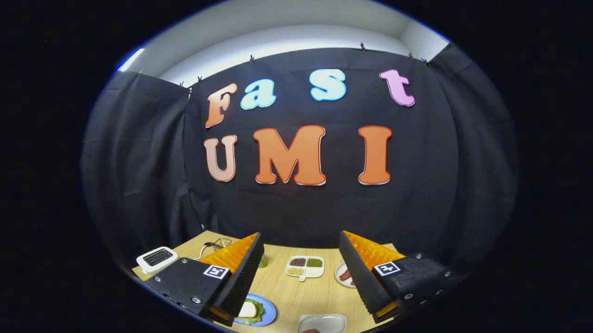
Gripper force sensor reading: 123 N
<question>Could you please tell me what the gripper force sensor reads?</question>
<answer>123 N</answer>
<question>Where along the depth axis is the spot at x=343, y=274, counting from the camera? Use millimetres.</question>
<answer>427 mm.</answer>
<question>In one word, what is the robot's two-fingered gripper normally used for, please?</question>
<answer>Grasping</answer>
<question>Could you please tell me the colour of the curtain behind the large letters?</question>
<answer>Black</answer>
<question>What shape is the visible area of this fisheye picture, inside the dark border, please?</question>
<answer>Roughly round</answer>
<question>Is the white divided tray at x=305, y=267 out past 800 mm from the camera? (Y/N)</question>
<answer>N.</answer>
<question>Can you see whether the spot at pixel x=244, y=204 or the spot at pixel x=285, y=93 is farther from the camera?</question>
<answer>The spot at pixel x=244, y=204.</answer>
